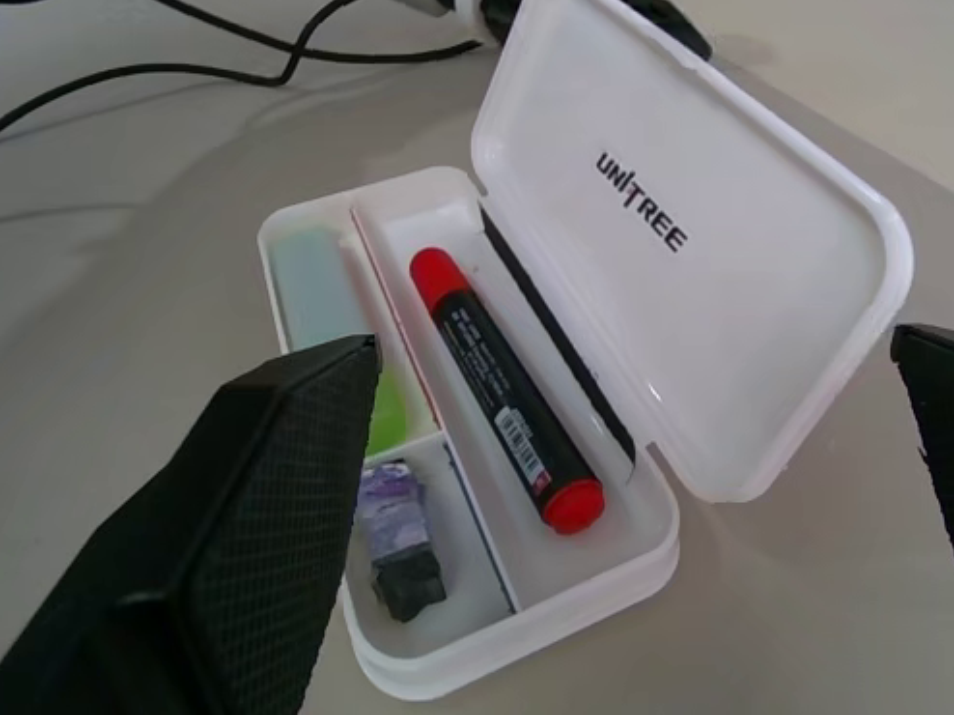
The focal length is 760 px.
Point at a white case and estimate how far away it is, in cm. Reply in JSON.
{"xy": [721, 331], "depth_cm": 19.6}
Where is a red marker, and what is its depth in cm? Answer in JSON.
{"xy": [559, 480], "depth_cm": 20.0}
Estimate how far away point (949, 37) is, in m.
0.432
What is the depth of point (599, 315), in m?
0.241
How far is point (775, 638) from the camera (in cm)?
18.4
